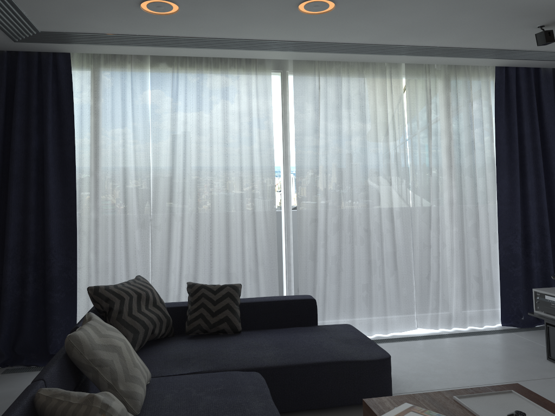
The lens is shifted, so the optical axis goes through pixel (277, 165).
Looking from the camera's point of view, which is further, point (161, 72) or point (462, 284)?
point (462, 284)

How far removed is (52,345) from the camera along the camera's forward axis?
3876mm

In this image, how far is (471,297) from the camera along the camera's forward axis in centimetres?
463

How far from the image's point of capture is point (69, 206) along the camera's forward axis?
4.00 meters

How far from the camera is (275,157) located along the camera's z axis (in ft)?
14.8

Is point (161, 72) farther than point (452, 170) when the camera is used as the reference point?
No

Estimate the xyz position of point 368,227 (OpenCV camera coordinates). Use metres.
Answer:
(0.84, 0.58, 4.42)

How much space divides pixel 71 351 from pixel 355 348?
1.77 m

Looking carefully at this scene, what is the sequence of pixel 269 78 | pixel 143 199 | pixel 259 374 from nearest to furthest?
pixel 259 374 < pixel 143 199 < pixel 269 78

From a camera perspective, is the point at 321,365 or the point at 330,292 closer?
the point at 321,365

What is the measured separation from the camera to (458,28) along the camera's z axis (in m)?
3.69

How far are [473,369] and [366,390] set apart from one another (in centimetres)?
110

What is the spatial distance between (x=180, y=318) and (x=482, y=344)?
2556 mm

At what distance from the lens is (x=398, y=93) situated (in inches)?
182

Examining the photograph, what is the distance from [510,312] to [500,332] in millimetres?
312

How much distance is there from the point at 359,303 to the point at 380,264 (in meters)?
0.41

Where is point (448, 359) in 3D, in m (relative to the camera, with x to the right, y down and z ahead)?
(1.33, 1.51, 3.71)

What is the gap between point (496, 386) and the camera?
7.59 ft

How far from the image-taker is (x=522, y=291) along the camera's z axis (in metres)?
4.67

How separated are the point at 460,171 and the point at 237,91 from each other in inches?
90.3

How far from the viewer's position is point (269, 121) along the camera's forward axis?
442 cm

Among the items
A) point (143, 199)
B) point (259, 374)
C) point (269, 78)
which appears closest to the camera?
point (259, 374)

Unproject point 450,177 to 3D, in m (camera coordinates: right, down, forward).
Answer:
(1.67, 0.12, 4.61)
